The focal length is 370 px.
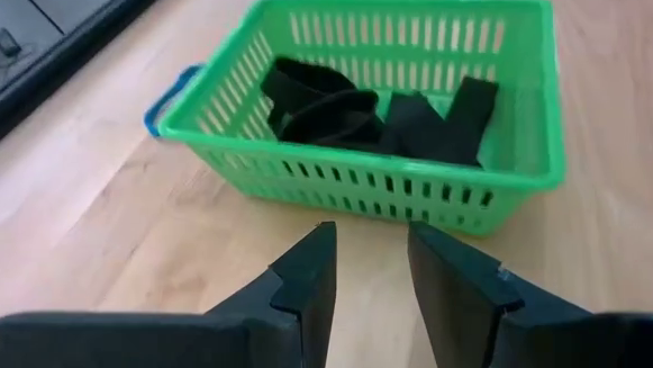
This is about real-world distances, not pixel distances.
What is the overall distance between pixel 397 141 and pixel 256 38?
3.94 inches

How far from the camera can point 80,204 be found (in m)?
0.21

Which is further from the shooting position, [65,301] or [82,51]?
[82,51]

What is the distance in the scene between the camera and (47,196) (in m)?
0.22

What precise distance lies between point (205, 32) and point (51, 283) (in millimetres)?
215

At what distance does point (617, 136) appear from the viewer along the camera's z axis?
175 mm

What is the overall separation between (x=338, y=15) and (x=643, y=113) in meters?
0.17

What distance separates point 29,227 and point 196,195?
0.09 metres

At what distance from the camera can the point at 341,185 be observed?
148mm

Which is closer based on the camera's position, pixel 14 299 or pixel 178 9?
pixel 14 299

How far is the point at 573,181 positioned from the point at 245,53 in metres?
0.17

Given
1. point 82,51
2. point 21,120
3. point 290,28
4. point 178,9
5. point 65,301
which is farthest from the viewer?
point 178,9

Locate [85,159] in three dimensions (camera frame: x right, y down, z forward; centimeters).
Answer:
(-15.0, -1.5, 23.1)

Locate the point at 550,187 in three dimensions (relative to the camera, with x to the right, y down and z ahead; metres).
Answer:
(0.068, 0.001, 0.107)

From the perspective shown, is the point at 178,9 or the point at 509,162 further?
the point at 178,9

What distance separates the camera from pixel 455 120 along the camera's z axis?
0.17 m

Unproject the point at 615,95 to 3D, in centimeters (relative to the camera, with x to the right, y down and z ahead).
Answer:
(15.9, -4.9, 19.1)

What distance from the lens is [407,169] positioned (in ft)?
0.39

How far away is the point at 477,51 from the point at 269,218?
5.36 inches

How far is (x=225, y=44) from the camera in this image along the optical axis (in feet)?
0.59

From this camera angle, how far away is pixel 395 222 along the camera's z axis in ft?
0.56

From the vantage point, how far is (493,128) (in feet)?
0.61

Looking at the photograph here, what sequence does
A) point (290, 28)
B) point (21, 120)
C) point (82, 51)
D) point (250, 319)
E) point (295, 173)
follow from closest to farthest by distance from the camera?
point (250, 319) < point (295, 173) < point (290, 28) < point (21, 120) < point (82, 51)
